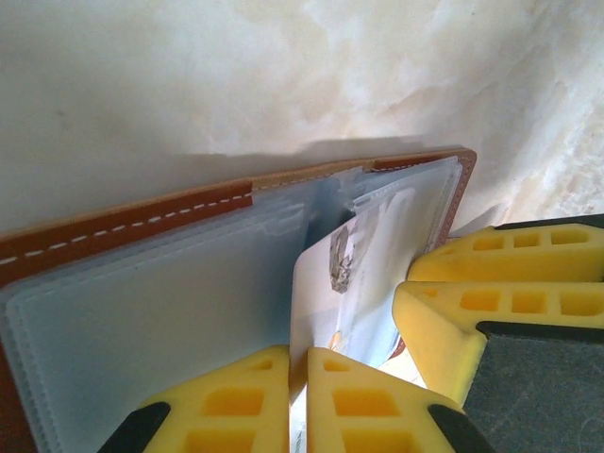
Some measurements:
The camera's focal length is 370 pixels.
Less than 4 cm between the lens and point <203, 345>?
Nope.

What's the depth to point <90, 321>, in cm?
Roughly 6.9 cm.

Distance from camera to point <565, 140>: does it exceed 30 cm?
Nope.

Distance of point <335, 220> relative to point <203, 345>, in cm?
Roughly 4.5 cm.

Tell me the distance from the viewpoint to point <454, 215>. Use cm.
Roughly 15.2 cm.

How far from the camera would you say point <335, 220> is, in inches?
Roughly 3.7 in.

